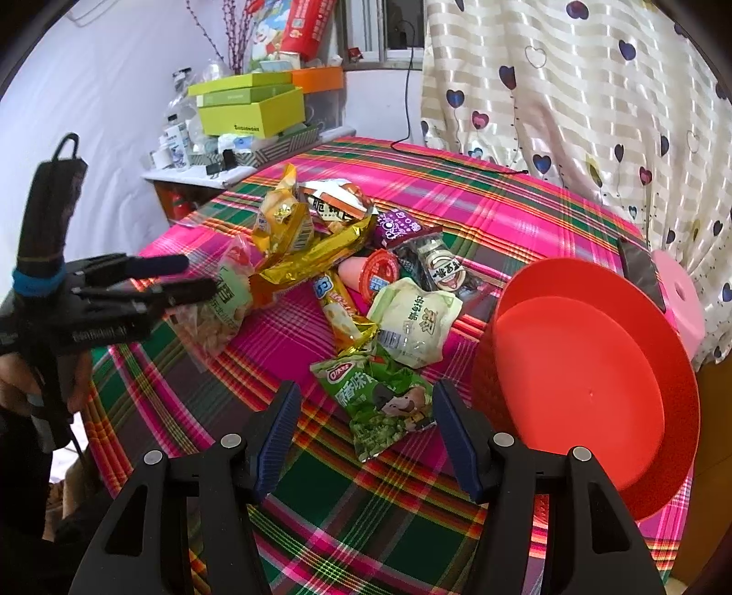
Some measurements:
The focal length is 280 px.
true distance the green pea packet at [384, 406] to the plaid tablecloth at [412, 526]: 3.1in
camera range to the gold foil wrapper at [316, 257]: 9.0in
point-to-point distance the red plastic basket at [594, 388]–the dark striped packet at [438, 266]: 7.0in
pixel [594, 425] z-depth: 5.7in
est. distance the pale green pouch at [412, 320] to the small round red-lidded cup at [379, 275]: 1.9in
viewer distance to pixel [466, 164]: 19.3in
Euclidean pixel [466, 164]–the gold foil wrapper at [316, 257]: 17.3in
pixel [594, 425] to pixel [555, 193] dist: 18.4in
